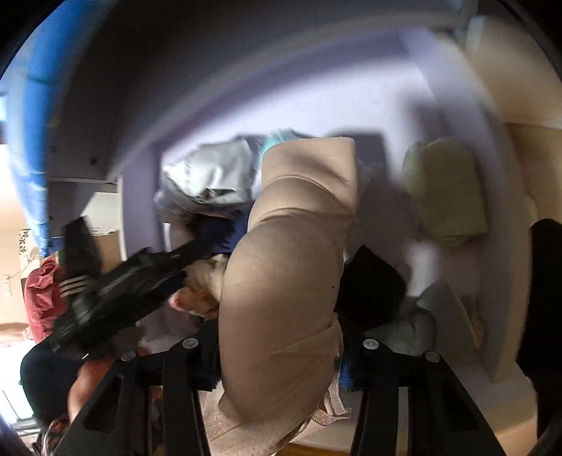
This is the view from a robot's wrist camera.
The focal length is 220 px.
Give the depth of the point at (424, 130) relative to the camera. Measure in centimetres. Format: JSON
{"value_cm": 14.9}
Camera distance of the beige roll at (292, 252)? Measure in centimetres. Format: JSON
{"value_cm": 8.7}
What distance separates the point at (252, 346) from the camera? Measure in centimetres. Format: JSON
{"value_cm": 7.1}
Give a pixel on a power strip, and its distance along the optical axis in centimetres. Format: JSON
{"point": null, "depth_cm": null}
